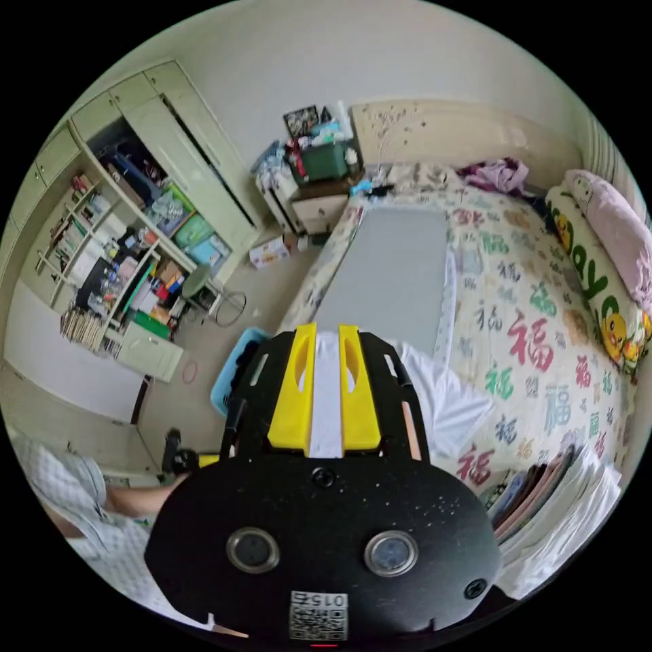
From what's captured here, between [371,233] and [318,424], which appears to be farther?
[371,233]

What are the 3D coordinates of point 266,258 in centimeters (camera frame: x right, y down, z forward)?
(-63.9, -78.1, 185.7)

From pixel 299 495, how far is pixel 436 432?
1.928ft

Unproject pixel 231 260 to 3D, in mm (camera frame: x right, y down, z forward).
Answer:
(-1184, -900, 2105)

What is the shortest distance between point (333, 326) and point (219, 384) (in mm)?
859

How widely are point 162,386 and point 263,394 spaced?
264.3 cm

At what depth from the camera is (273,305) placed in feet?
5.314

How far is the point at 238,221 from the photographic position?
6.526 ft

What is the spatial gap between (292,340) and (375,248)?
35.40 inches

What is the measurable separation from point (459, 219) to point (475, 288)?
0.517 meters

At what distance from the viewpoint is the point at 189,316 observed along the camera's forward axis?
213.4 cm

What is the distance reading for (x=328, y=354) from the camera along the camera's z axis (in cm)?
67.2

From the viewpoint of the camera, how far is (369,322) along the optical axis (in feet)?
2.254

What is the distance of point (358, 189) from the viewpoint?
116.8 centimetres

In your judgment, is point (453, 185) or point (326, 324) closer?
point (326, 324)

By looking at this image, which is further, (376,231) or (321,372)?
(376,231)

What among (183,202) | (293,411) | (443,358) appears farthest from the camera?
(183,202)

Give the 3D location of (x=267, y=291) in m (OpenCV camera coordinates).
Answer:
(-0.574, -0.402, 1.741)

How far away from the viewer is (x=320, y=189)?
4.537ft

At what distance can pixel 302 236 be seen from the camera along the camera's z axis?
1.856m

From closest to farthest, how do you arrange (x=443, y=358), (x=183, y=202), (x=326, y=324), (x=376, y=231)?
(x=443, y=358), (x=326, y=324), (x=376, y=231), (x=183, y=202)

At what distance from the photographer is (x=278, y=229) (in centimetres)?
216.9

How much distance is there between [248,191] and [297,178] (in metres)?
0.884
